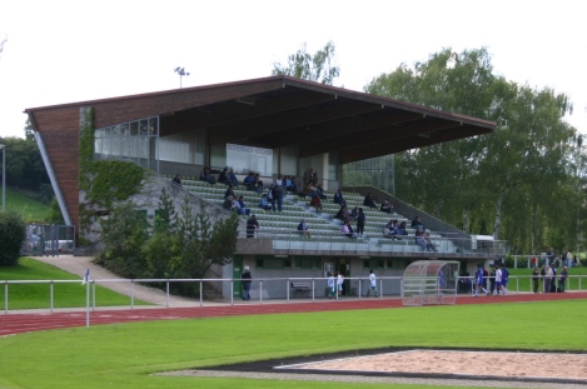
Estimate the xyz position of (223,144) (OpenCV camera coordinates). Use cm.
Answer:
(-432, -309, 5803)

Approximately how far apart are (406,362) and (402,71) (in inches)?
2238

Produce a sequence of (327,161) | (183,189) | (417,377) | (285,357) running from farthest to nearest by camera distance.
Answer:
(327,161) > (183,189) > (285,357) > (417,377)

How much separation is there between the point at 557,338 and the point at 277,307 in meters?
18.2

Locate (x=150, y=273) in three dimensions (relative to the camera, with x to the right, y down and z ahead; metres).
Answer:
(-6.59, 3.64, 43.51)

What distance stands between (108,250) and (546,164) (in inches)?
1477

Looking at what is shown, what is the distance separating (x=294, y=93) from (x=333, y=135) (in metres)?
10.5

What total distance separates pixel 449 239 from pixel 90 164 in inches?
910

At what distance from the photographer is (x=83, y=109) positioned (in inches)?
2069

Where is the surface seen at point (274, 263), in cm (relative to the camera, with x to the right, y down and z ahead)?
(-97, 357, 4876)

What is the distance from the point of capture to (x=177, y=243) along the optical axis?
4302 centimetres

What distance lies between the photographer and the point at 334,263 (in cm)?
5264

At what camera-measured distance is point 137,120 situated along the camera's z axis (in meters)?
50.4

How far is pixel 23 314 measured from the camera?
30.9 m

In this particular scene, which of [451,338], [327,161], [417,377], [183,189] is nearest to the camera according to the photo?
[417,377]

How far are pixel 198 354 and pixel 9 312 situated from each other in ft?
49.9

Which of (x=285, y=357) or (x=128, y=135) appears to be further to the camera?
(x=128, y=135)

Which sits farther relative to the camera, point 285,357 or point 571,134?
point 571,134

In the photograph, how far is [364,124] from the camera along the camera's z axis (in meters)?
58.3

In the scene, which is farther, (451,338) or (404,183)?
(404,183)

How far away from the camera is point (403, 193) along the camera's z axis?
73.1 meters

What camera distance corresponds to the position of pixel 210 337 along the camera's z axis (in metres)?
23.1

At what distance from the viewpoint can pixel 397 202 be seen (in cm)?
6707
